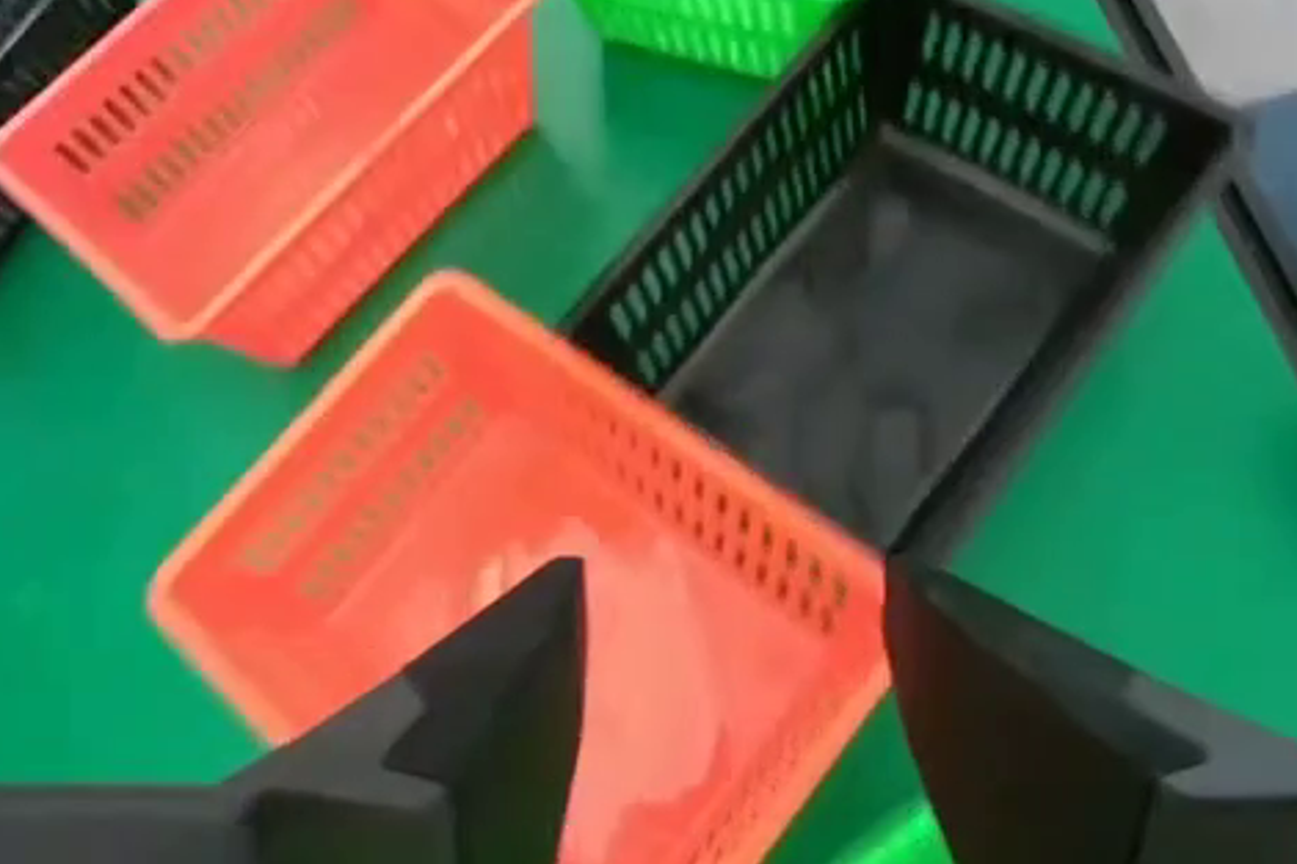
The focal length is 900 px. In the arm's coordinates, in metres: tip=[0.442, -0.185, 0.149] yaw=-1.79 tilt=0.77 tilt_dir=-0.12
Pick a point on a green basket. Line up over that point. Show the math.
Green basket: pixel (713, 1)
Where the gripper would land: (743, 735)
Error right in the picture ≈ 0.000 m
Error up in the picture ≈ 0.214 m
Picture right, in the arm's axes = (cos(yaw), sin(yaw)) = (cos(-1.79), sin(-1.79)) = (-0.217, -0.976)
Picture up, in the arm's axes = (-sin(yaw), cos(yaw)) = (0.976, -0.217)
Move = error right × picture right + error up × picture up = 0.000 × (-0.217, -0.976) + 0.214 × (0.976, -0.217) = (0.209, -0.046) m
New position = tip + move = (0.442, -0.185) + (0.209, -0.046) = (0.651, -0.231) m
Distance to move = √(0.209² + (-0.046)²) = 0.214 m
Lined up already (within 0.02 m)? 0.214 ≥ 0.02, so no
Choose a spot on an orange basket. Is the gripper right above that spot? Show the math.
Orange basket: pixel (291, 109)
Where the gripper would land: (743, 735)
Error right in the picture ≈ -0.160 m
Error up in the picture ≈ 0.228 m
Picture right, in the arm's axes = (cos(yaw), sin(yaw)) = (cos(-1.79), sin(-1.79)) = (-0.217, -0.976)
Picture up, in the arm's axes = (-sin(yaw), cos(yaw)) = (0.976, -0.217)
Move = error right × picture right + error up × picture up = -0.160 × (-0.217, -0.976) + 0.228 × (0.976, -0.217) = (0.257, 0.107) m
New position = tip + move = (0.442, -0.185) + (0.257, 0.107) = (0.699, -0.078) m
Distance to move = √(0.257² + 0.107²) = 0.278 m
Lined up (within 0.02 m)? 0.278 ≥ 0.02, so no
